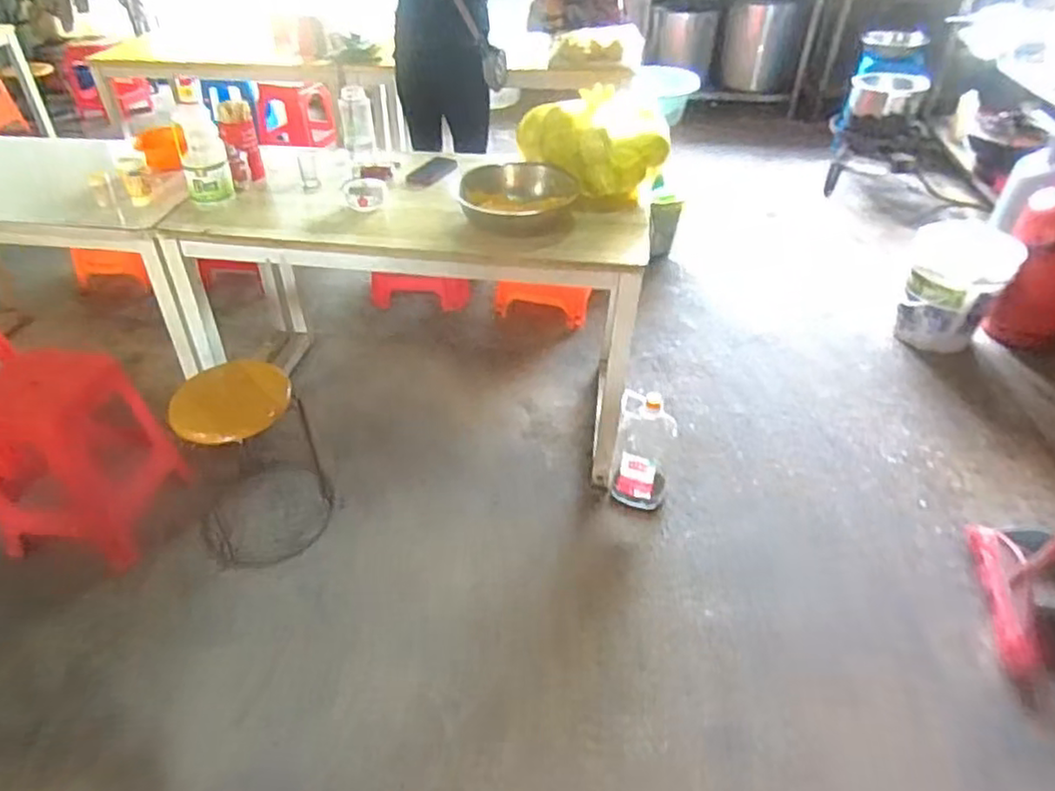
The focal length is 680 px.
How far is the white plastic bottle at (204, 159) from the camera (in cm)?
165.2
